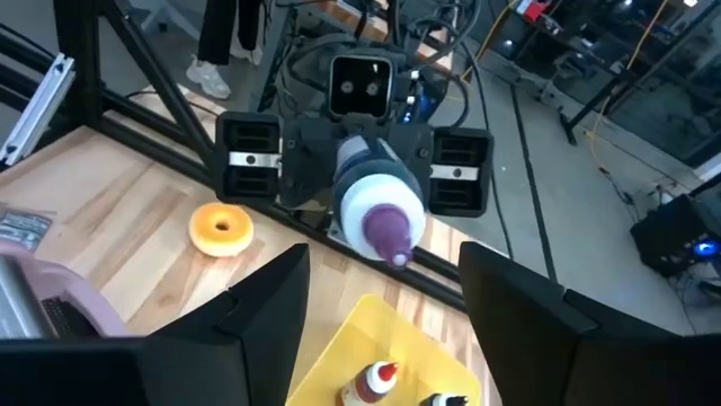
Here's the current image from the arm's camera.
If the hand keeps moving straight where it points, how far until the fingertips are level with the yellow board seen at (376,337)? Something like 31.4 cm.
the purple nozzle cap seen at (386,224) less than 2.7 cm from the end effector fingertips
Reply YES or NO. YES
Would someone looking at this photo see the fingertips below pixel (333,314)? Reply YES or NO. NO.
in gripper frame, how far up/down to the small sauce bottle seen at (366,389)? You'd move 25.9 cm down.
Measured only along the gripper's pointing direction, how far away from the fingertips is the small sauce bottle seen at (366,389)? Approx. 18.9 cm.
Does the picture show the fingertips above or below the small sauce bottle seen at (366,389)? The fingertips appear above the small sauce bottle seen at (366,389) in the picture.
